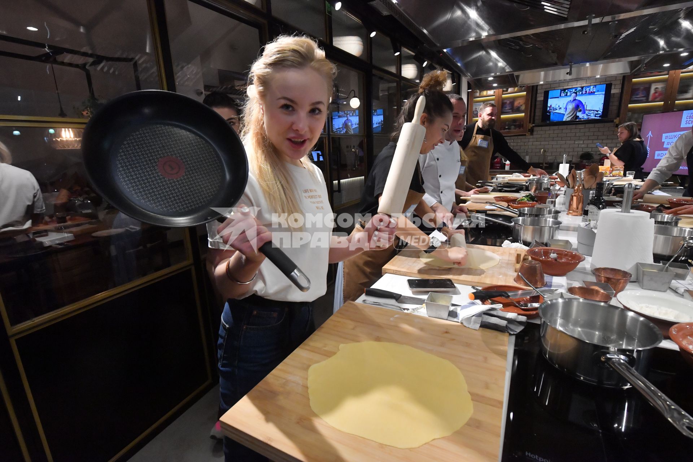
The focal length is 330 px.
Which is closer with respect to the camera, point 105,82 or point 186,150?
point 186,150

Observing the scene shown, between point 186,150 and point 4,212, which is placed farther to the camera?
point 4,212

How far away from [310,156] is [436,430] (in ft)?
7.56

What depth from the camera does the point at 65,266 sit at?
133 cm

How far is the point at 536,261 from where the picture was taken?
3.92 ft

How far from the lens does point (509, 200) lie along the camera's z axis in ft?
9.07

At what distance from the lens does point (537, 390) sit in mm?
680

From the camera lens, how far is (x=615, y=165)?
4.93m

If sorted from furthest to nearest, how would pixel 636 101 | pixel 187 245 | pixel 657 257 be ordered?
1. pixel 636 101
2. pixel 187 245
3. pixel 657 257

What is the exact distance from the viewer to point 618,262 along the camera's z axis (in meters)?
1.17

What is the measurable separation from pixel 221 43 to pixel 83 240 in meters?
1.42

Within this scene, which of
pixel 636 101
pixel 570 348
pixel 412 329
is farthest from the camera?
pixel 636 101

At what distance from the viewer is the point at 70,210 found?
1.34m

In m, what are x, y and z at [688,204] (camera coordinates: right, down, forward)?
(2.18, -0.17, 2.10)

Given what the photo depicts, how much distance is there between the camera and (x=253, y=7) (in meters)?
2.12

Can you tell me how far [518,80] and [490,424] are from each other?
511 centimetres

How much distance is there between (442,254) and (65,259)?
152cm

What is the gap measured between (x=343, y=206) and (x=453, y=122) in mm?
1410

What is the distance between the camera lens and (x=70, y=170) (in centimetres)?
133

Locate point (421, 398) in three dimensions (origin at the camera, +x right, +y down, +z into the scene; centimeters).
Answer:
(15, 33, 65)

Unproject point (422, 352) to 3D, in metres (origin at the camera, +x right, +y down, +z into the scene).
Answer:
(0.18, 0.29, 0.79)

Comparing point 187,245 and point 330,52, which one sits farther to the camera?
point 330,52

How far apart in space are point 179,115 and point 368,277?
1035 millimetres
